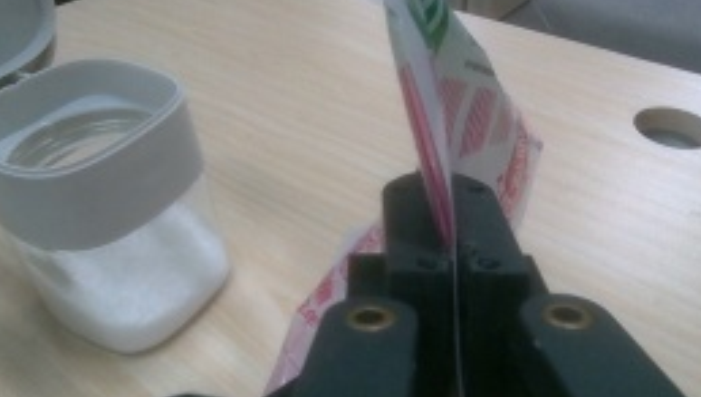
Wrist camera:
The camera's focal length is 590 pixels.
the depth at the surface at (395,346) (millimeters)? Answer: Around 66mm.
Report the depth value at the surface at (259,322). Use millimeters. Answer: Around 277mm.
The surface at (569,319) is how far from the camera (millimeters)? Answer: Around 70mm.
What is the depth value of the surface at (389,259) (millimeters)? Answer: Around 82mm.
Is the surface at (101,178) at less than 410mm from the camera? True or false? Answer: True.
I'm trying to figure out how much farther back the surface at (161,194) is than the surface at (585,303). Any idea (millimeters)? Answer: Around 157mm.
